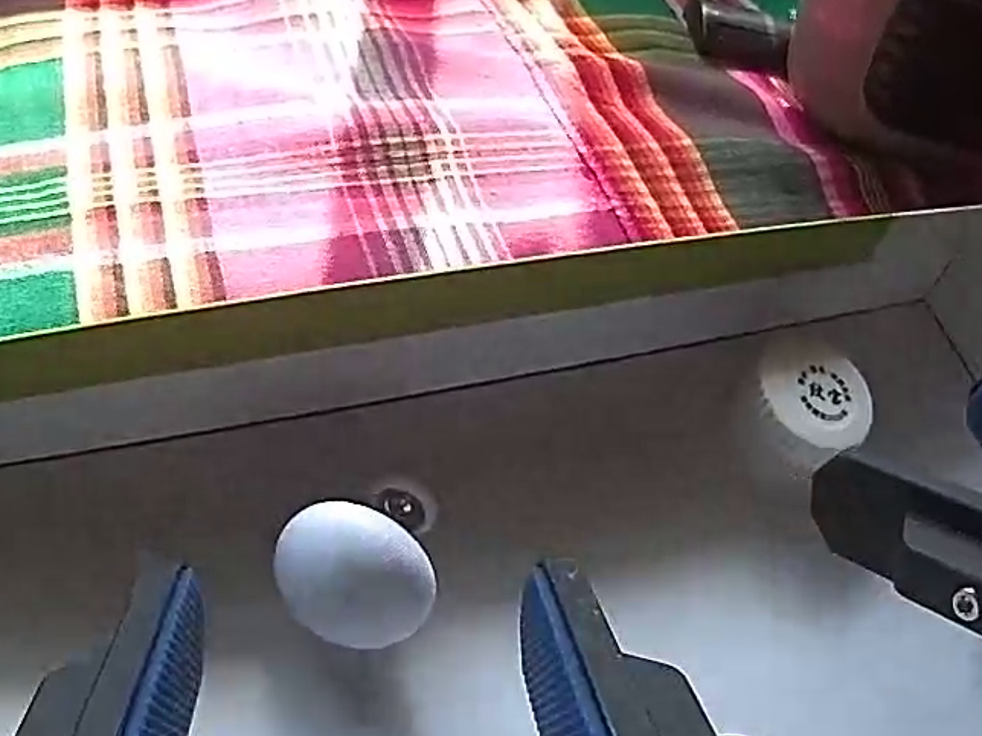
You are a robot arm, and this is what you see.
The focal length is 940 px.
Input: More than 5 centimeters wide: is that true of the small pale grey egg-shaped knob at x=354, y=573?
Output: Nope.
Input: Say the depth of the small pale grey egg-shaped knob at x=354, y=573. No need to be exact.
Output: Close to 14 centimeters.
